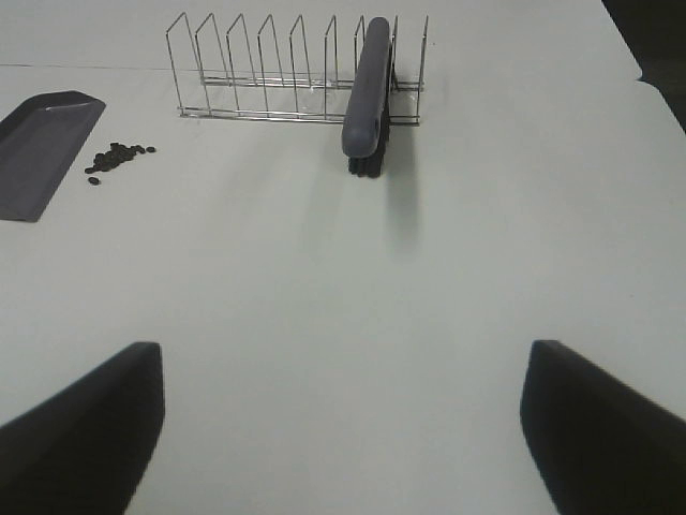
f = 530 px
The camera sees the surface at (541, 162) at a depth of 58 centimetres.
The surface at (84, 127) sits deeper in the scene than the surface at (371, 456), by 28 centimetres.
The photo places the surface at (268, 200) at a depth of 55 centimetres.
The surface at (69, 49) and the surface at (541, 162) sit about 68 centimetres from each other.
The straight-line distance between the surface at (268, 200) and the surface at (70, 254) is 19 centimetres.
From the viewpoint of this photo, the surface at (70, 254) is 50 centimetres away.
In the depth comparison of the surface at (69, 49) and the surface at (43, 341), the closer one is the surface at (43, 341).
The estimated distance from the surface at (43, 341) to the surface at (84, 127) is 31 centimetres.
